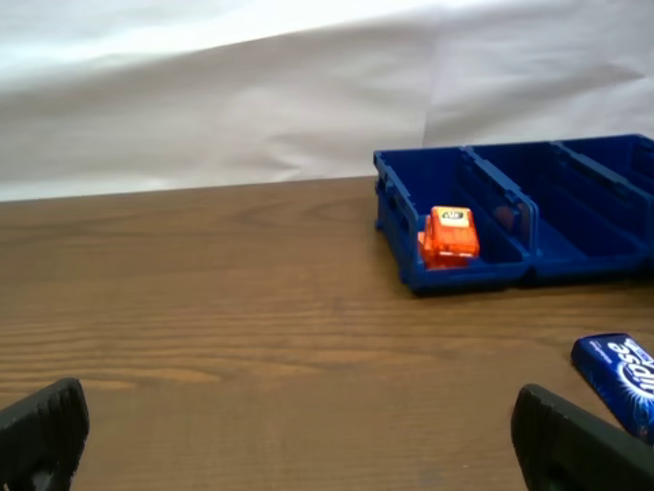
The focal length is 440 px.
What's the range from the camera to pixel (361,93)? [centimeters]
57.1
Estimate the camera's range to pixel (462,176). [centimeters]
48.3
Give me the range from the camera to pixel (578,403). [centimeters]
30.3
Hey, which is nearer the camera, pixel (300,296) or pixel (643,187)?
pixel (300,296)
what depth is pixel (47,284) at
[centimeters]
42.0
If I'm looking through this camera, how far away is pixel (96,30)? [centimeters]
50.2
